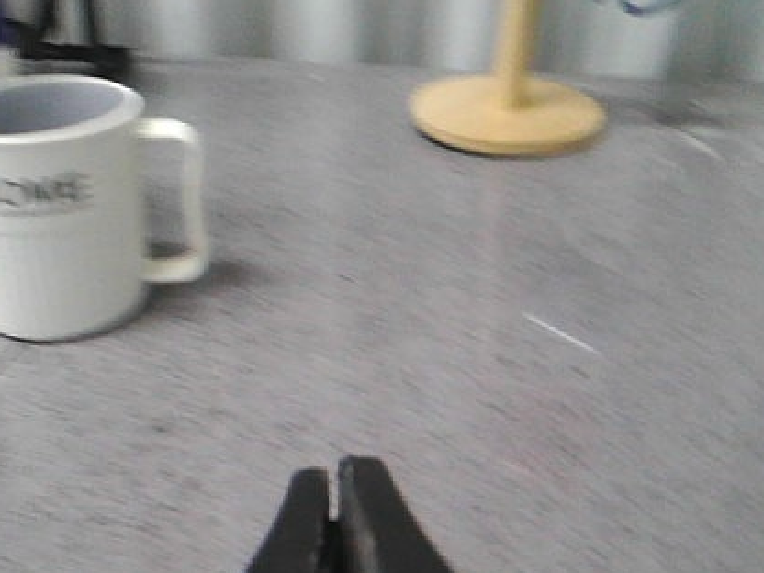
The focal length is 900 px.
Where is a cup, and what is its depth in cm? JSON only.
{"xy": [37, 149], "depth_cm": 34.6}
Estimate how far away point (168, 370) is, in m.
0.376
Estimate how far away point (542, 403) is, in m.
0.353
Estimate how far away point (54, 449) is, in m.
0.335
